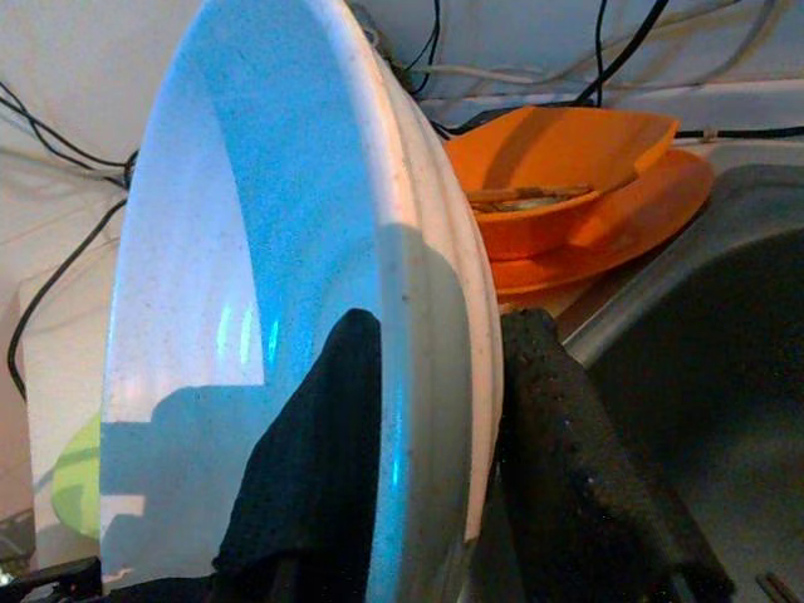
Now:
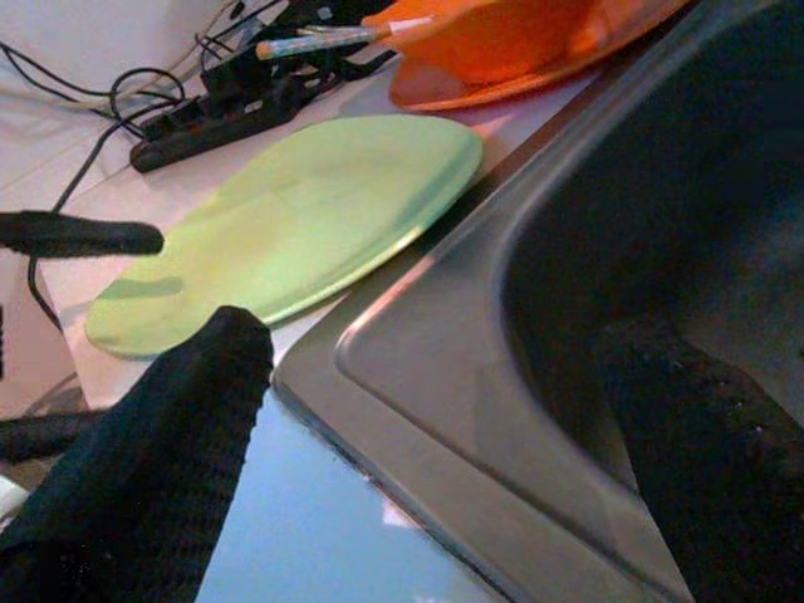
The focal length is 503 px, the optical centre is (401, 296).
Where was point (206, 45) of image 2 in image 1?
hidden
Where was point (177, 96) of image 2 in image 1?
hidden
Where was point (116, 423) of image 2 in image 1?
on the gripper
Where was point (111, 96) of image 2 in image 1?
[126, 166]
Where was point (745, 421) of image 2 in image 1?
on the gripper
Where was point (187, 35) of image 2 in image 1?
hidden
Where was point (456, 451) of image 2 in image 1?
out of view
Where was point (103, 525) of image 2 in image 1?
on the gripper
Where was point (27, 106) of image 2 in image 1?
[42, 169]
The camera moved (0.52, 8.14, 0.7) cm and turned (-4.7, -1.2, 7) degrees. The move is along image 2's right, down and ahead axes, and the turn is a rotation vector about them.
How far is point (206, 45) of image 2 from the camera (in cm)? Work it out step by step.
In image 1: hidden, so can't triangulate
Estimated depth ≈ 69.6 cm
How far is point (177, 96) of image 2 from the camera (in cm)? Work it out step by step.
In image 1: hidden, so can't triangulate
Estimated depth ≈ 69.1 cm
